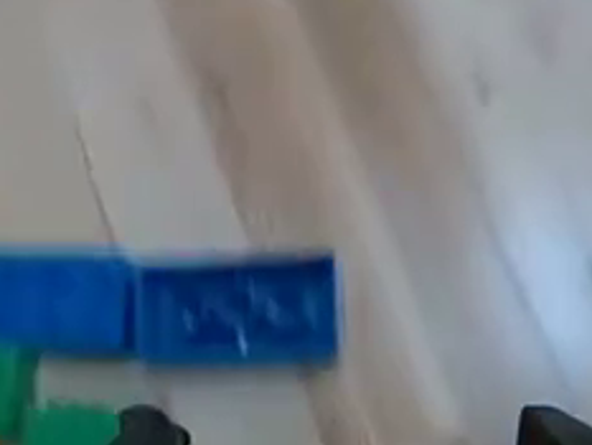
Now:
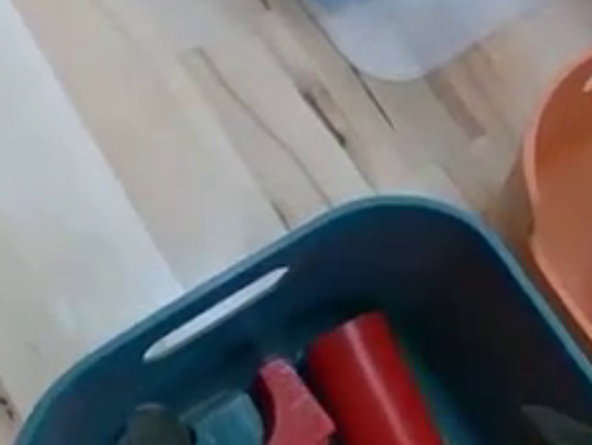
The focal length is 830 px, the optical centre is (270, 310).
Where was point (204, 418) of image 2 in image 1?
out of view
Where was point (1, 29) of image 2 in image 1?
out of view
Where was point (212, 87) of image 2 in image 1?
out of view
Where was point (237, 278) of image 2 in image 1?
out of view
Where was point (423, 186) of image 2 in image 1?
out of view
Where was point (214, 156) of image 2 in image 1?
out of view
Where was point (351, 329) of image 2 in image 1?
out of view
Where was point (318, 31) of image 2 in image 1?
out of view
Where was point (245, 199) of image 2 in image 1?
out of view
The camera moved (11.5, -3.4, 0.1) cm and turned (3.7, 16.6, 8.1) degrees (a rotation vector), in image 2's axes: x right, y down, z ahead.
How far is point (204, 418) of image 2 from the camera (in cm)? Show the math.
In image 1: out of view, so can't triangulate
Estimated depth ~ 27.9 cm
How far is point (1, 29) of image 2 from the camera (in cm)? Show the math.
In image 1: out of view, so can't triangulate
Estimated depth ~ 31.4 cm
